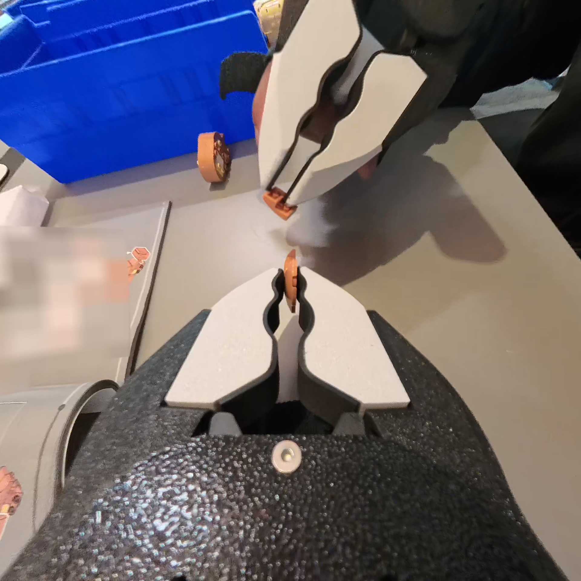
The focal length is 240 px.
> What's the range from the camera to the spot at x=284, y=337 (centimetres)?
17.0 cm
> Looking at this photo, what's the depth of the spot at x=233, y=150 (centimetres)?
28.6 cm
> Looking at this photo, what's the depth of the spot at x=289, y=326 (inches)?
6.8 in
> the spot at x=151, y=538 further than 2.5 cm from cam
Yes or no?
Yes
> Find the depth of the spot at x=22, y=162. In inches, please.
13.4 in
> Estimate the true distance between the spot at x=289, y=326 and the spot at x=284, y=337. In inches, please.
0.4 in
